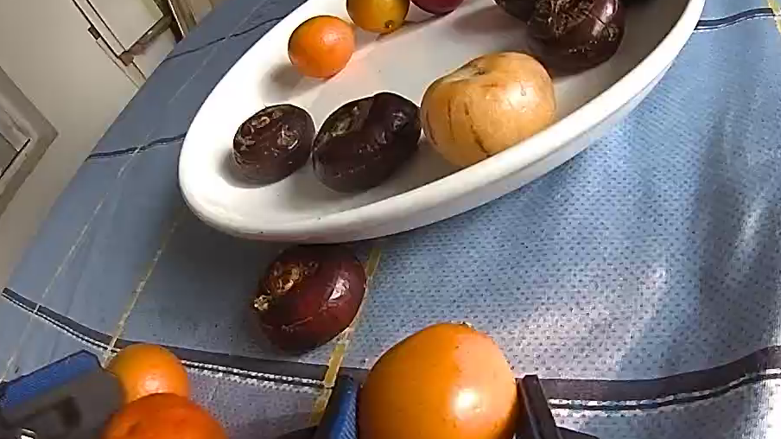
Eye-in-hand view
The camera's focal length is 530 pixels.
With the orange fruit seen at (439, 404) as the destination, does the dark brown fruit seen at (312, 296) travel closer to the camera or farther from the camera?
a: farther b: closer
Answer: b
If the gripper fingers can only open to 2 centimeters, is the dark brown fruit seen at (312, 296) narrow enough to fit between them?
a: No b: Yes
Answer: a
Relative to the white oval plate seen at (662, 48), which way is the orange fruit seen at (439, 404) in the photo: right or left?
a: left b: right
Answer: a
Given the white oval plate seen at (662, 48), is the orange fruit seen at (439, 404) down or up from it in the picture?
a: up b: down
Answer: b
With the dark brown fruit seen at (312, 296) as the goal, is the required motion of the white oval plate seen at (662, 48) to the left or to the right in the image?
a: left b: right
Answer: a
